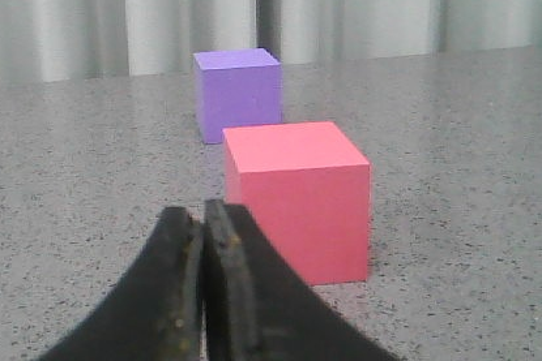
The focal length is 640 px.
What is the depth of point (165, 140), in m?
0.51
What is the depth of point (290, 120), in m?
0.54
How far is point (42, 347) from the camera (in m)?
0.27
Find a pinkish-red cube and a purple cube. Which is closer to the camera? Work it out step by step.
Pinkish-red cube: at (299, 176), depth ≈ 28.7 cm
Purple cube: at (235, 82), depth ≈ 48.1 cm
Compare the depths: 28.7 < 48.1
Answer: pinkish-red cube
